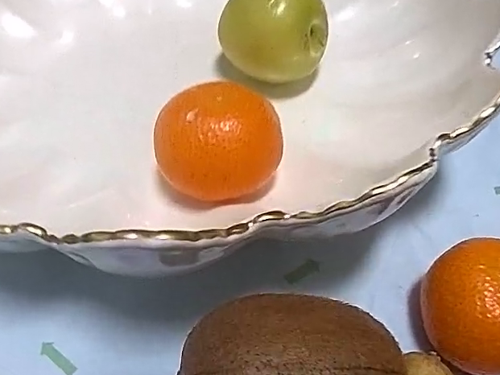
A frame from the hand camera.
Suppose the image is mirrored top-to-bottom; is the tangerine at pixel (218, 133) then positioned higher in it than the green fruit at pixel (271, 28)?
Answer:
Yes.
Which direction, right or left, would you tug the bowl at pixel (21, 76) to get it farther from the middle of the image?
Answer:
Left.
